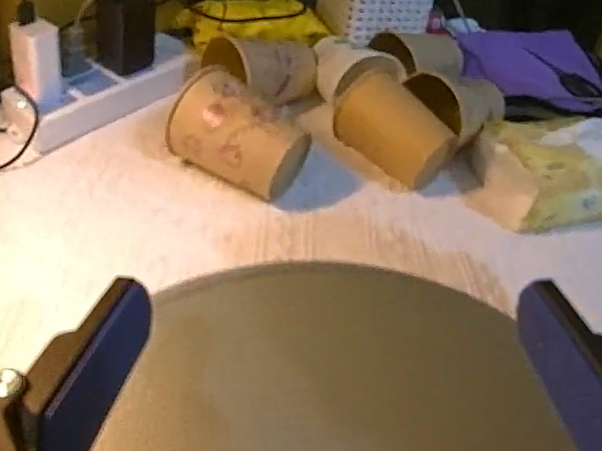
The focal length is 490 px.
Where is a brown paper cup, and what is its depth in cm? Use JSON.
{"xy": [278, 72], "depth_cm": 39.1}
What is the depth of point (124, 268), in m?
0.262
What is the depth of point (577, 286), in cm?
30.6
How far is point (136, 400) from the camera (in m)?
0.195
